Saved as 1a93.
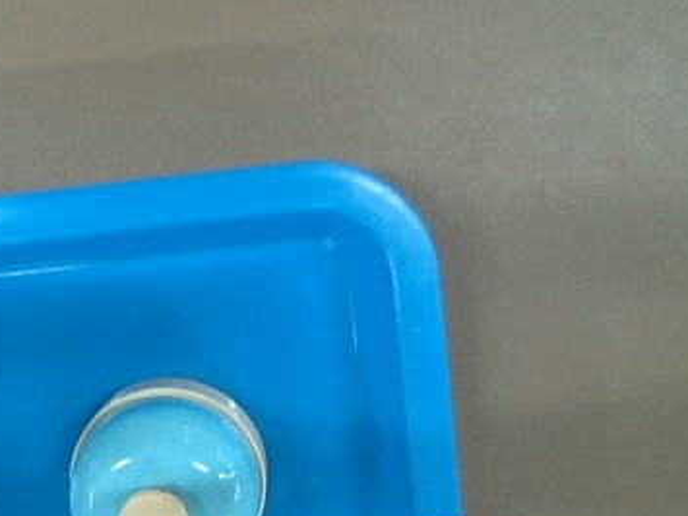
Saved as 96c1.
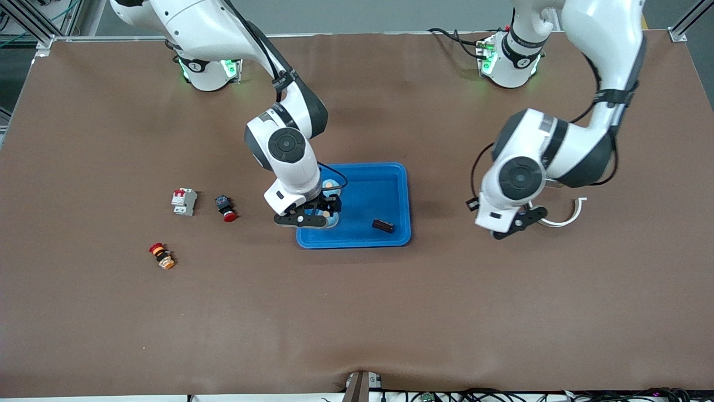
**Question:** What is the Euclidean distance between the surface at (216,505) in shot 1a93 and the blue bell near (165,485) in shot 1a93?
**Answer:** roughly 0.016 m

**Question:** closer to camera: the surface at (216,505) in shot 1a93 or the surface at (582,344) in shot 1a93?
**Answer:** the surface at (216,505) in shot 1a93

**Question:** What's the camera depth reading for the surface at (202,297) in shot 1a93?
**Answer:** roughly 0.245 m

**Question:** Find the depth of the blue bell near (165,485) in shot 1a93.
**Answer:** roughly 0.212 m

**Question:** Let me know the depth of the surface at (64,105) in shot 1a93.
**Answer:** roughly 0.239 m

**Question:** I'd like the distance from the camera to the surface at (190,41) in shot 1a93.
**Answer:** roughly 0.242 m

